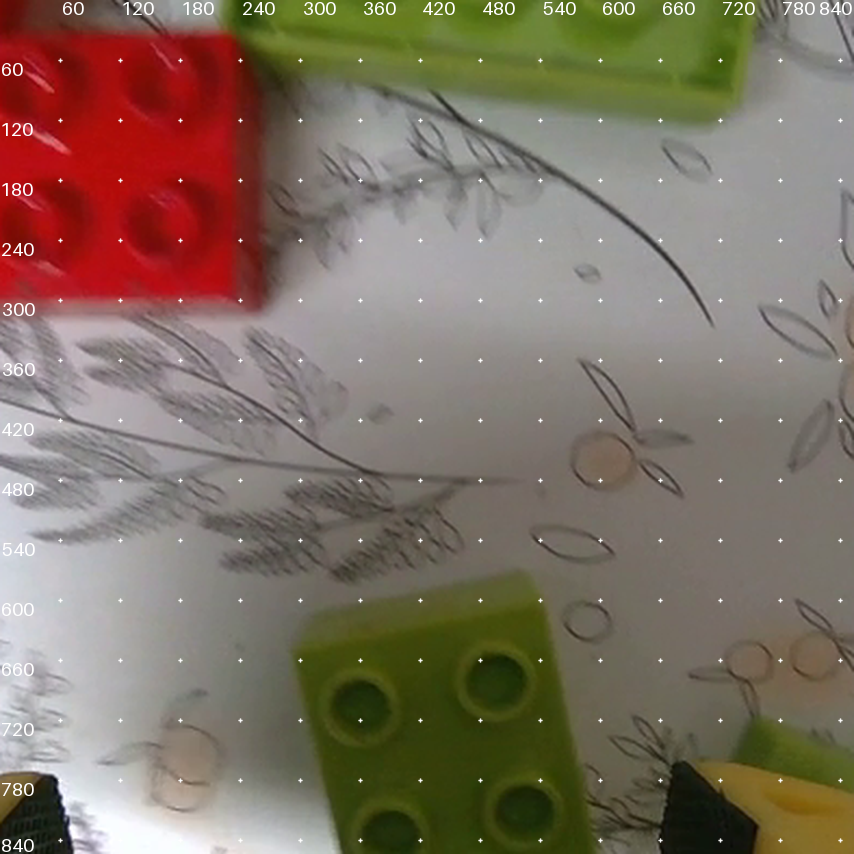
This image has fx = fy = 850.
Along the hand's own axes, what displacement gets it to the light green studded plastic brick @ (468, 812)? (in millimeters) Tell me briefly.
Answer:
The fingertips need to go 12 mm right, 6 mm down and 5 mm forward.
